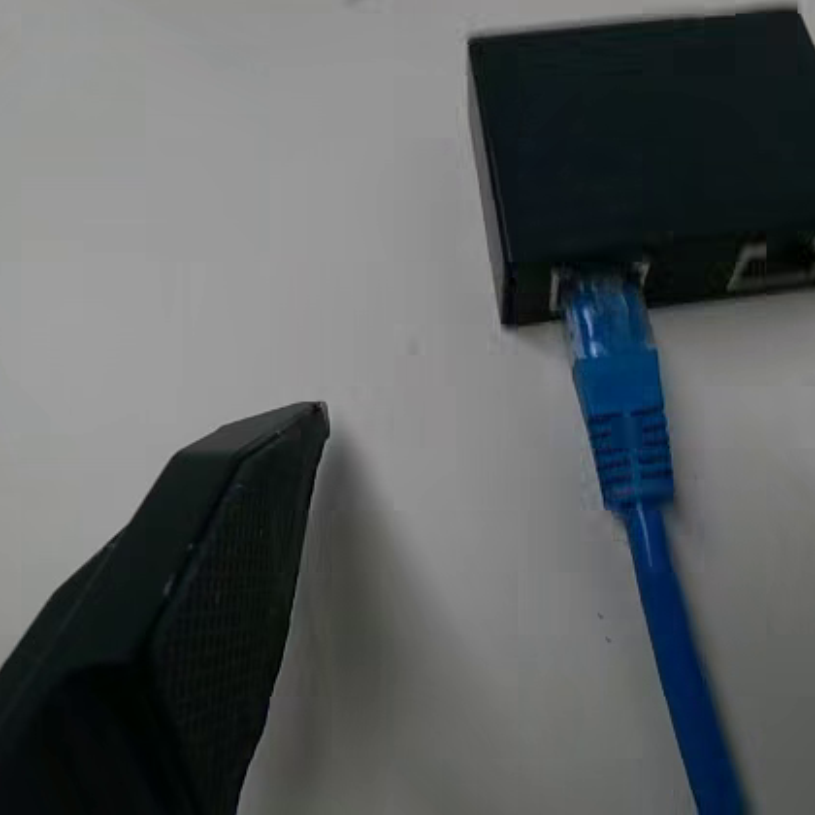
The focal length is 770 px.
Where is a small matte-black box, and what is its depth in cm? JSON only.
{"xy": [680, 150], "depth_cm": 11.2}
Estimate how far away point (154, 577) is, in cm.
6.1
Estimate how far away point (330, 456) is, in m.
0.110
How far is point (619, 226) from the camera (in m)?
0.107
